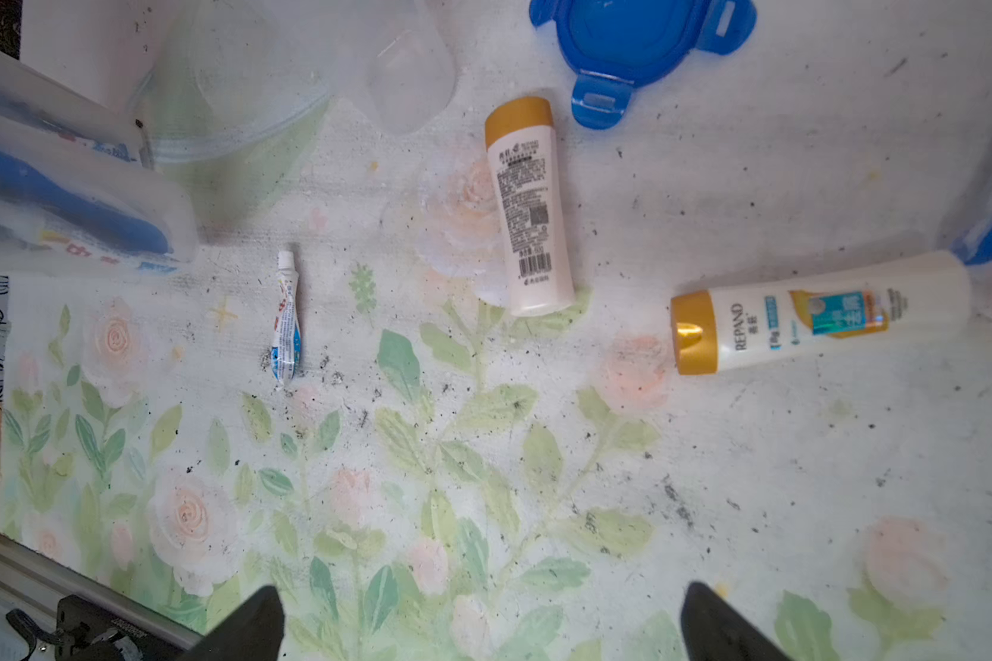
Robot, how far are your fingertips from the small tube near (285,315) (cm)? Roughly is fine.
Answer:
27 centimetres.
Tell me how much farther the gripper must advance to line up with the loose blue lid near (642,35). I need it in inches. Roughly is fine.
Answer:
9 inches.
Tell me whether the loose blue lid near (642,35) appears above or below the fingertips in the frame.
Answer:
Above.
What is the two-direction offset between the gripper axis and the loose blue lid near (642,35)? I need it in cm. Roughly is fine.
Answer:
9 centimetres to the right / 15 centimetres up.
